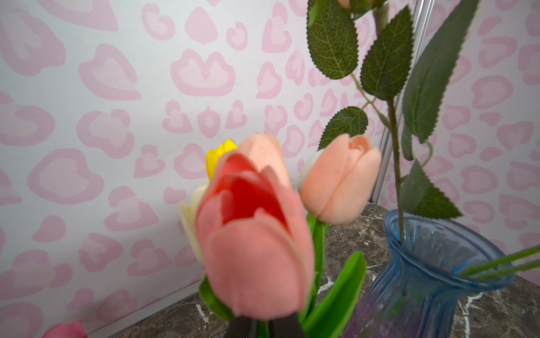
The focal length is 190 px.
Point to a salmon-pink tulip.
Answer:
(253, 249)

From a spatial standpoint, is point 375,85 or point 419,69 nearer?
point 419,69

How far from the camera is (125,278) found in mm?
328

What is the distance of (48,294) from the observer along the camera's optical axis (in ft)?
0.902

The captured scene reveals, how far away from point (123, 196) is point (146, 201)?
33 mm

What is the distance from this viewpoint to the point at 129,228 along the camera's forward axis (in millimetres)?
309

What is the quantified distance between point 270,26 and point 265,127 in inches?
6.61

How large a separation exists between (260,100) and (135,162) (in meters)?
0.234

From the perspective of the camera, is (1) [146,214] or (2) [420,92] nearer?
(2) [420,92]

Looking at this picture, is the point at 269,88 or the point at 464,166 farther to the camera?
the point at 464,166

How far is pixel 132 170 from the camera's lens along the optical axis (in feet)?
0.946

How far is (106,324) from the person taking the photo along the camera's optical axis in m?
0.332

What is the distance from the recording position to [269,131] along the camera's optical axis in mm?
401

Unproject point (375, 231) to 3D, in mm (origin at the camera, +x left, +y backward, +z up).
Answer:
(-319, -537, -169)

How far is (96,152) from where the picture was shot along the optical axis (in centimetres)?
25.9

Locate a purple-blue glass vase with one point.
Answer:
[432,272]

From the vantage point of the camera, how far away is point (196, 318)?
1.078 feet

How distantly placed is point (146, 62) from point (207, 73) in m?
0.084

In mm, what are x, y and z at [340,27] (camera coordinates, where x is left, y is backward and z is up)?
(-45, -110, 77)
